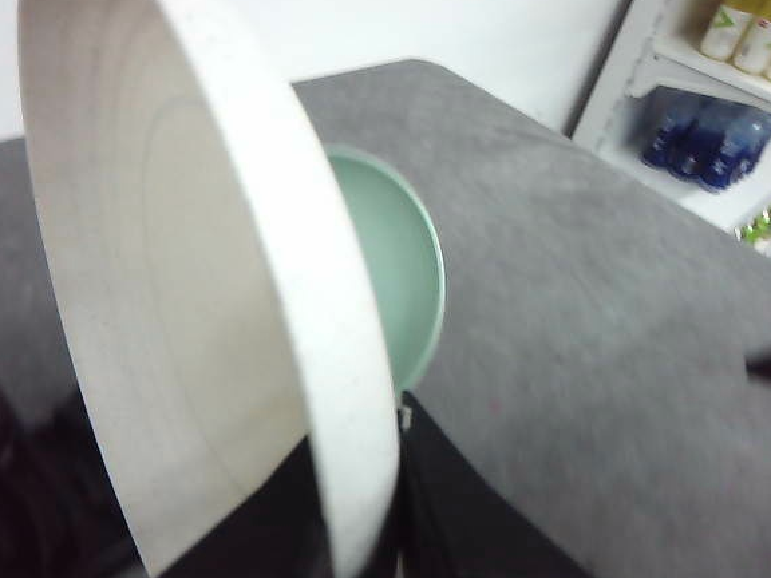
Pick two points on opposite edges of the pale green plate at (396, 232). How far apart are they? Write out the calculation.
Physical span ≈ 14.6 cm
Opposite edges: (371, 156), (429, 358)
Apparent span = sqrt((429 - 371)^2 + (358 - 156)^2) = 210 px
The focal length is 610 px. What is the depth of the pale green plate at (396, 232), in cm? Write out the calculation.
Distance = focal length * physical span / apparent span = 610 * 14.6 / 210 = 42.4 cm
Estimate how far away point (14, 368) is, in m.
0.43
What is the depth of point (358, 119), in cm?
80.0
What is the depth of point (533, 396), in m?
0.51
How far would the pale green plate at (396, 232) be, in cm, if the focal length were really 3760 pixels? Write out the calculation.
Distance = focal length * physical span / apparent span = 3760 * 14.6 / 210 = 261.4 cm
